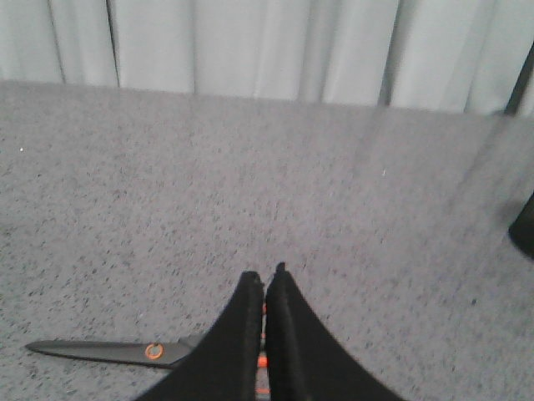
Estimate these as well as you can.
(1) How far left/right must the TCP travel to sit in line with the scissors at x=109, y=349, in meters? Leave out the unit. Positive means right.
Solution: -0.099
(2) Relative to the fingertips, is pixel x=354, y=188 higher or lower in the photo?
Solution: higher
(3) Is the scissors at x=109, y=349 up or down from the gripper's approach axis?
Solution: down
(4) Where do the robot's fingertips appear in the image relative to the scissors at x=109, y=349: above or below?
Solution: above
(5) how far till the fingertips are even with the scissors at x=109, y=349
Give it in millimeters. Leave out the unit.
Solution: 115
